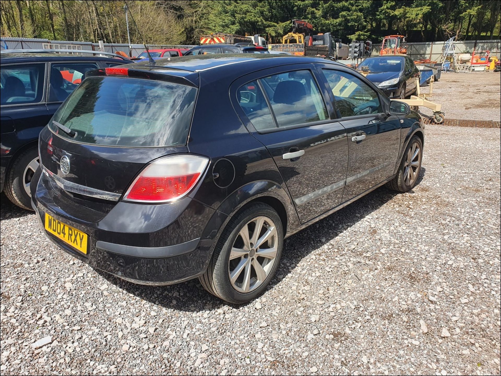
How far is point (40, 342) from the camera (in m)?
2.406
